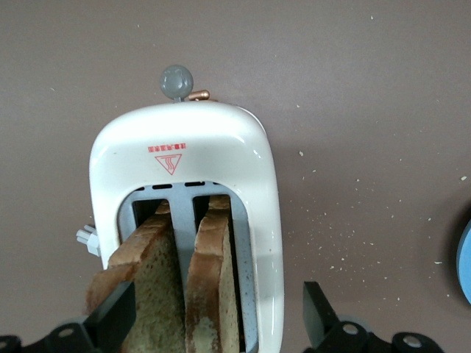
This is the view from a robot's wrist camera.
from the fingertips, is the bread slice @ x=211, y=323 under 0.7in away
Answer: No
